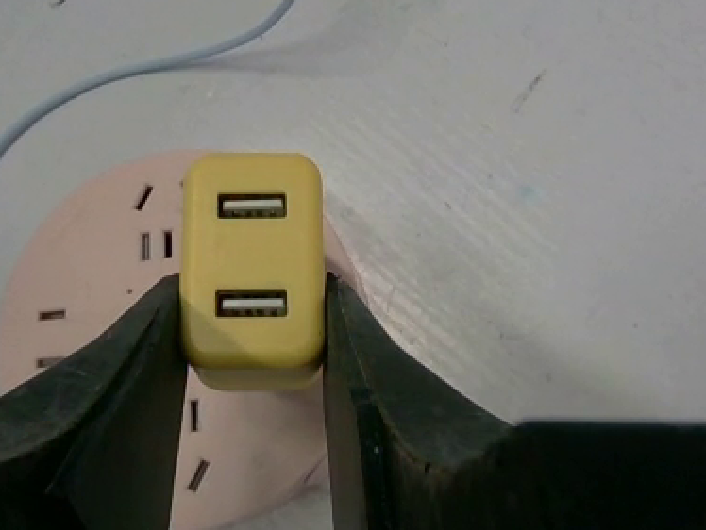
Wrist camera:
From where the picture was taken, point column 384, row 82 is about 0.234 m away.
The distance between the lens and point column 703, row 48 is 0.227 m.
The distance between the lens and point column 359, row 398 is 0.089 m.
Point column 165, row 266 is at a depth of 0.195 m.
